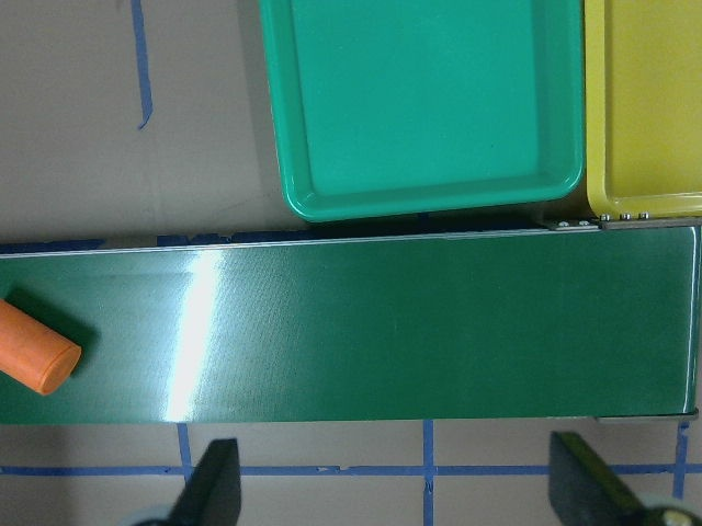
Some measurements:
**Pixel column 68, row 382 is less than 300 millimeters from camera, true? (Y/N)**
N

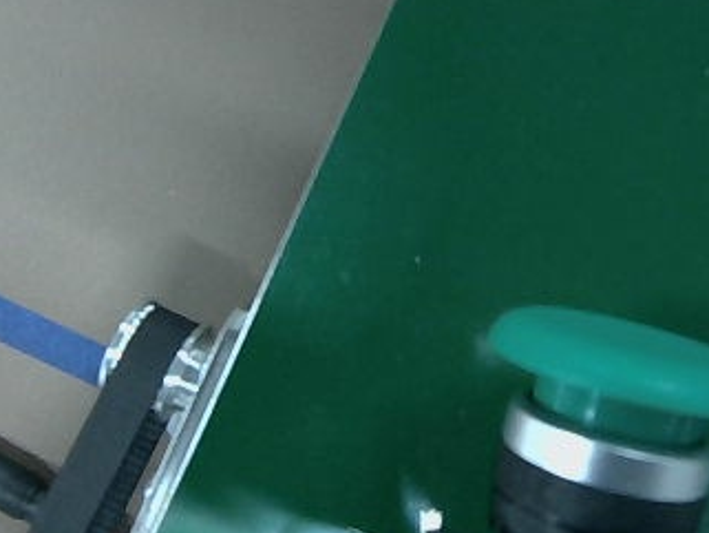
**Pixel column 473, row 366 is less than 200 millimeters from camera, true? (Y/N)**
Y

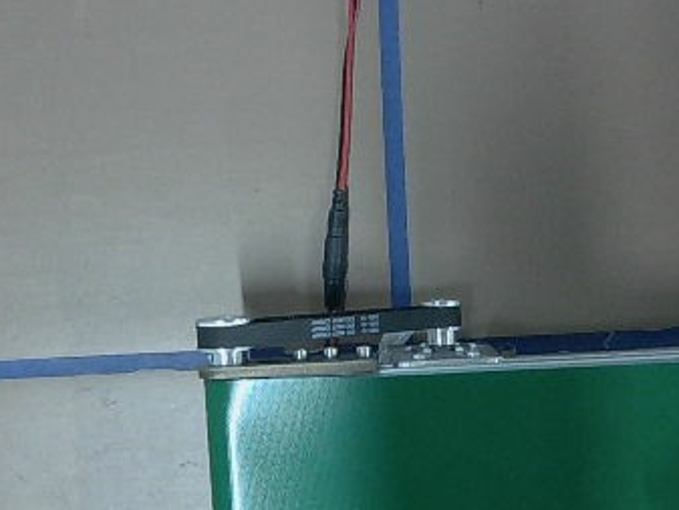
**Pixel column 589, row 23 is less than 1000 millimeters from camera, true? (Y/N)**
Y

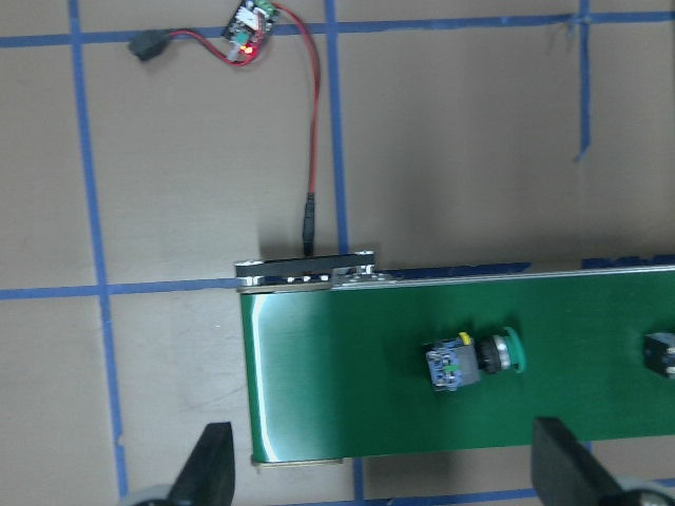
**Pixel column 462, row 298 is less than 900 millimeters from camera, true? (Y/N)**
Y

